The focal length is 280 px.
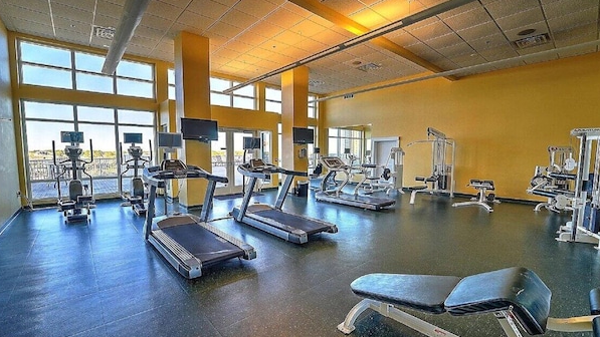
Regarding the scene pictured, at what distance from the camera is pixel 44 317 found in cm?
241

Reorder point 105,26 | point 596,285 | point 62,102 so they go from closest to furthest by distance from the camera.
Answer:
1. point 596,285
2. point 105,26
3. point 62,102

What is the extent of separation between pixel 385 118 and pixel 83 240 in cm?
935

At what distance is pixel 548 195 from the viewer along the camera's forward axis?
501cm

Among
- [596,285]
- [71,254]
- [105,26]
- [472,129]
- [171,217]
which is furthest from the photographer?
[472,129]

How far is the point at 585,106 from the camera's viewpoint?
6486 mm

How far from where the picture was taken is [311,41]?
20.9ft

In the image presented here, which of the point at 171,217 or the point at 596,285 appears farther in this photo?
the point at 171,217

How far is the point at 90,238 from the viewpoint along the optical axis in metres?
4.49

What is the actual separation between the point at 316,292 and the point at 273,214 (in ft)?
9.22

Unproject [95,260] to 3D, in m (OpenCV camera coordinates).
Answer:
(-2.56, 1.16, 3.60)

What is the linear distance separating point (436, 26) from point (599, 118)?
469 cm

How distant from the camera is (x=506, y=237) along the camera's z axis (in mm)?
4473

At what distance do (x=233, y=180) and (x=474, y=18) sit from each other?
747 centimetres

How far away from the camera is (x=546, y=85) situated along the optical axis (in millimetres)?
7018

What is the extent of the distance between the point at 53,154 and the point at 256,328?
636 cm

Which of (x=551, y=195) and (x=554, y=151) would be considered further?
(x=554, y=151)

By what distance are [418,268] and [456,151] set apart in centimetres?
669

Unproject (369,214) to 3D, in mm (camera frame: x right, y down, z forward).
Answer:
(1561, 1027, 6223)

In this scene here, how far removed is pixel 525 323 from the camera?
54.9 inches

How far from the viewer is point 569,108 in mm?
6707

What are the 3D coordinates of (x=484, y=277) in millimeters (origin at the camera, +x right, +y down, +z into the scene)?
(1206, 711, 1784)

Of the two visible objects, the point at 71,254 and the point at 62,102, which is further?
the point at 62,102
